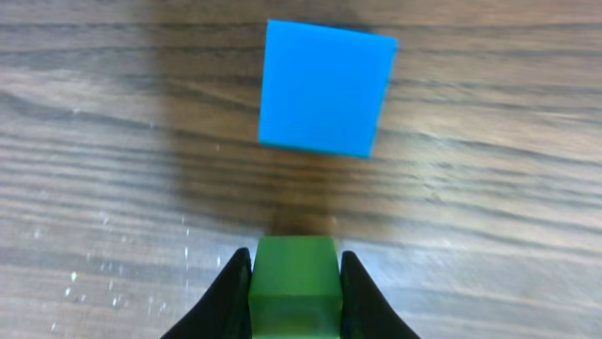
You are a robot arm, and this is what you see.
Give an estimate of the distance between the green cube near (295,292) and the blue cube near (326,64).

Around 5.6 centimetres, point to point.

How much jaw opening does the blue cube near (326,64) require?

Around 2.7 centimetres, I'd say.

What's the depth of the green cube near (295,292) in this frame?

Close to 7.9 centimetres.

